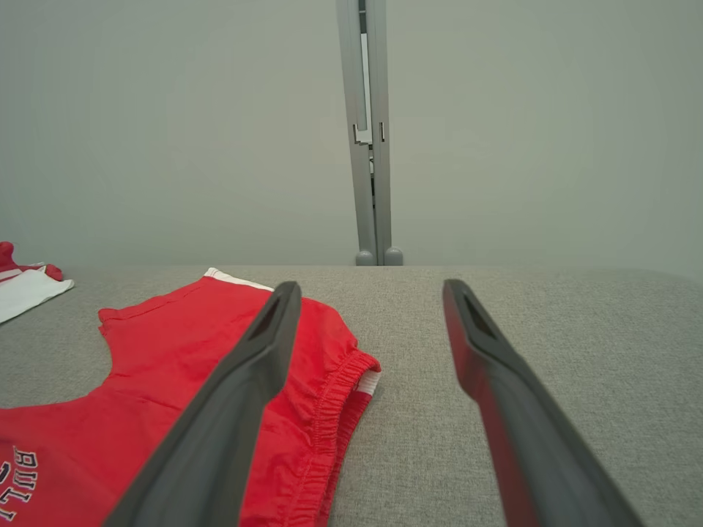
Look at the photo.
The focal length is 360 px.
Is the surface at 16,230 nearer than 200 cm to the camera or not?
yes
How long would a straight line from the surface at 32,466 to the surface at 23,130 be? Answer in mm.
Somewhere around 737 mm.
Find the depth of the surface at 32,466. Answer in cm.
Roughly 22.0 cm from the viewpoint.
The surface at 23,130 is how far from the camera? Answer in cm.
It's roughly 67.8 cm from the lens.
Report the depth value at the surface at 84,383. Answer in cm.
The camera is 29.6 cm from the surface at 84,383.
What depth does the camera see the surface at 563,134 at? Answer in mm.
About 586 mm.
